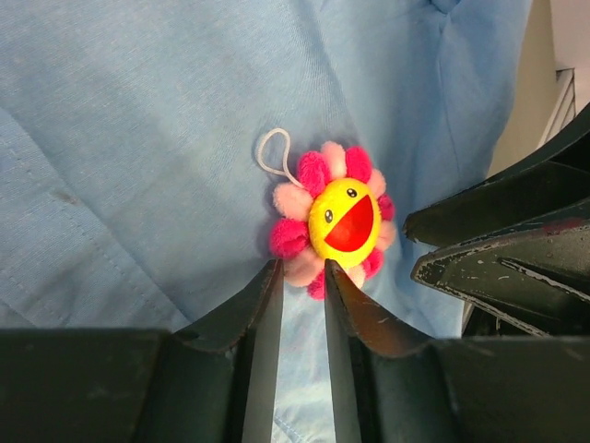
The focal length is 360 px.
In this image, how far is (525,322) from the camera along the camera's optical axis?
6.01 inches

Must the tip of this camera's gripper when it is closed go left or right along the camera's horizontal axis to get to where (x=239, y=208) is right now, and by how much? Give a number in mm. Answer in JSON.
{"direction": "left", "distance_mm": 24}

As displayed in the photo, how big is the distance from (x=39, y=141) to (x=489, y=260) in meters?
0.161

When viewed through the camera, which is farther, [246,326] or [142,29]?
[142,29]

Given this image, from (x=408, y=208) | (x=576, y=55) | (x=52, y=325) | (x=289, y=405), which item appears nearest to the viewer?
(x=52, y=325)

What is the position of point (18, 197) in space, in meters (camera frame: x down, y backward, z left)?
(-0.006, -0.089, 0.070)

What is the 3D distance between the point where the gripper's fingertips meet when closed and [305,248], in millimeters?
8

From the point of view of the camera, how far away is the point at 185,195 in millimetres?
120

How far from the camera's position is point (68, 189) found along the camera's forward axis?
9.6 centimetres

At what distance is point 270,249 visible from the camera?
0.487 feet

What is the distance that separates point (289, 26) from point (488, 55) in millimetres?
104

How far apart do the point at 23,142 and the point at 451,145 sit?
17.8 centimetres

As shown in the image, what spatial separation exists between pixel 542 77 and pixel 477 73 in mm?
277

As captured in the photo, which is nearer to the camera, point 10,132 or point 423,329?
point 10,132

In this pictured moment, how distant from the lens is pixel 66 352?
3.3 centimetres

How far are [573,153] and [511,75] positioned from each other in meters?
0.049

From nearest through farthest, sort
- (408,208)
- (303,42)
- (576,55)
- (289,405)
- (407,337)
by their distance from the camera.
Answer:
(407,337)
(303,42)
(289,405)
(408,208)
(576,55)

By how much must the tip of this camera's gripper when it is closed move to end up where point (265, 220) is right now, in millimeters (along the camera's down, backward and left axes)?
(-20, 4, 15)

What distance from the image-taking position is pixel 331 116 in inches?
6.42

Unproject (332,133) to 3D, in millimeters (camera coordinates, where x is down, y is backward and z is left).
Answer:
(-41, -165, -15)

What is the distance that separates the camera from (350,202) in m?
0.156

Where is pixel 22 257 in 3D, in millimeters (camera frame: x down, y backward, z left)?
(9, -91, 71)

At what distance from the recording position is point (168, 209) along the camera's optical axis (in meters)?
0.117

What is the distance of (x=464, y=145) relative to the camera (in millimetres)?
184

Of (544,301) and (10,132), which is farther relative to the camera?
(544,301)

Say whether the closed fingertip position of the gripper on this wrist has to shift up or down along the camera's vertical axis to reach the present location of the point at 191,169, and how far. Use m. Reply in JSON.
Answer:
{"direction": "up", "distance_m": 0.037}

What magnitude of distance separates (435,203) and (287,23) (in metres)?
0.116
